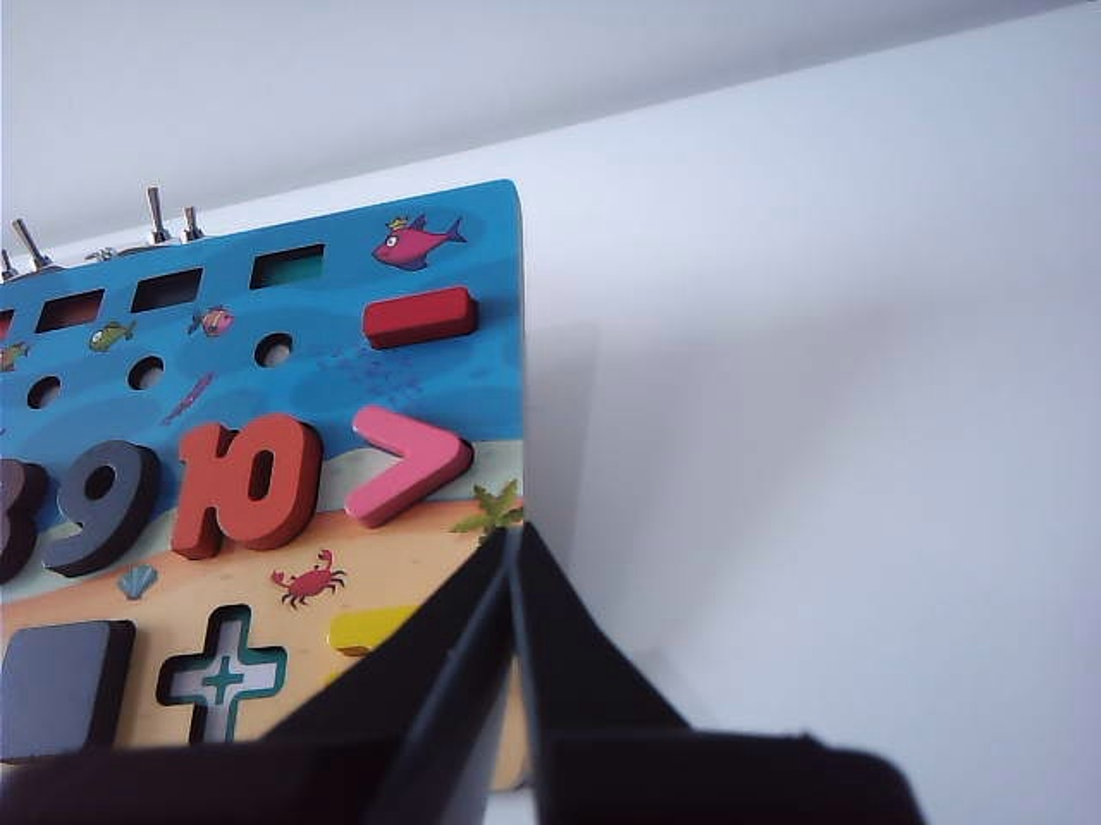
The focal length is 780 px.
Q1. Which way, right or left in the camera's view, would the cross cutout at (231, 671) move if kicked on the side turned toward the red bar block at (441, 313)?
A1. left

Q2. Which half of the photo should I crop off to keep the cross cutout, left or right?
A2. right

